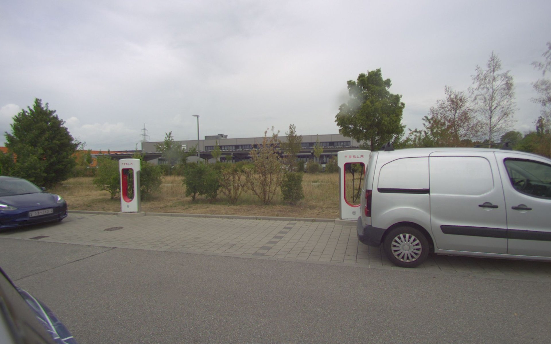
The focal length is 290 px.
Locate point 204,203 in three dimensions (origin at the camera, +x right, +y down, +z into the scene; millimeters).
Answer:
(-2552, 1206, 10882)

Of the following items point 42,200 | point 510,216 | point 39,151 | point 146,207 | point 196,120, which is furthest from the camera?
point 196,120

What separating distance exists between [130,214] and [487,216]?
9.01 m

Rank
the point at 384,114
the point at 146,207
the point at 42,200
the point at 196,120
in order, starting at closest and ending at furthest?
1. the point at 42,200
2. the point at 146,207
3. the point at 384,114
4. the point at 196,120

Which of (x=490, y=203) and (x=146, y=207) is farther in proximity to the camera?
(x=146, y=207)

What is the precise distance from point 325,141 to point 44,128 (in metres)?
59.8

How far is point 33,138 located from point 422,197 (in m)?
21.4

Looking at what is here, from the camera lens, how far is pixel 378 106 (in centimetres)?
1171

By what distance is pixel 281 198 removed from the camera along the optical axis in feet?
33.0

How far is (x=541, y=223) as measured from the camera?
377cm

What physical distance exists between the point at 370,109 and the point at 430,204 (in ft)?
27.8

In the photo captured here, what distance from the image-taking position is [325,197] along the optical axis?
11198 mm

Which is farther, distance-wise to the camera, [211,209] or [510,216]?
[211,209]

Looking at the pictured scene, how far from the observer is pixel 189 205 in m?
10.6

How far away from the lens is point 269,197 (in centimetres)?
1157

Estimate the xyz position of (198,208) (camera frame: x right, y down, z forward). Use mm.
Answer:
(-2508, 1262, 9848)

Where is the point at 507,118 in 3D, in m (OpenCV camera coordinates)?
(17.70, -3.84, 21.48)

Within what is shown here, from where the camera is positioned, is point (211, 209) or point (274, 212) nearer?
point (274, 212)

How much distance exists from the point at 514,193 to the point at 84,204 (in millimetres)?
13247

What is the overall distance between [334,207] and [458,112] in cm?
1697

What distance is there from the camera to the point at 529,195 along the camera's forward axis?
3.78m

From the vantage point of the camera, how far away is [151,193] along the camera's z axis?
13.4 meters

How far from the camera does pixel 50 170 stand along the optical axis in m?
18.0
